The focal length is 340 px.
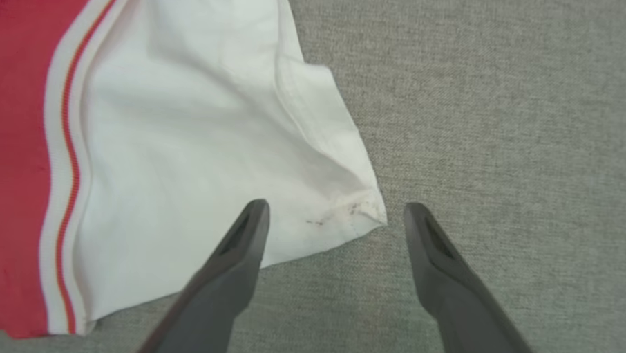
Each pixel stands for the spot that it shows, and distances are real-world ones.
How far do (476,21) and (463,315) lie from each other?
12.1 cm

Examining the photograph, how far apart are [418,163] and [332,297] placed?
0.062m

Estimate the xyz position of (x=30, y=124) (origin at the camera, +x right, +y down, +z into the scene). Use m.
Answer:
(-0.105, -0.019, 0.126)

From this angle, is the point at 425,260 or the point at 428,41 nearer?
the point at 425,260

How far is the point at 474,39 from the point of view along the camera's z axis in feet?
0.449

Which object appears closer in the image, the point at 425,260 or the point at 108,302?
the point at 425,260

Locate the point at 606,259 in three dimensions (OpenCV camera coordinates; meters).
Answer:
(0.116, 0.033, 0.128)

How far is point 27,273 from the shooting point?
12.8cm

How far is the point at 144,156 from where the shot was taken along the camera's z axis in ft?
0.418

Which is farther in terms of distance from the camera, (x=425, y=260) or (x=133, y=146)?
(x=133, y=146)

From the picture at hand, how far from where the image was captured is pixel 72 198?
0.414 ft

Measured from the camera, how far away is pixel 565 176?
130 mm

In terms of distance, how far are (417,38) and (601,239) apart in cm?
10.8

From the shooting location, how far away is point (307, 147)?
11.9 centimetres

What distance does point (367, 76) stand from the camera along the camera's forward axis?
0.446 ft

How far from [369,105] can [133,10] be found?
3.70 inches

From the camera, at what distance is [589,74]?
0.134 m

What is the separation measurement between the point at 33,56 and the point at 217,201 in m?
0.087

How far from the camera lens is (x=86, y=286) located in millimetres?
130

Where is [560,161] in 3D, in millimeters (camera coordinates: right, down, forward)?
(99, -6, 131)

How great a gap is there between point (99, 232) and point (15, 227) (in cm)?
3.2
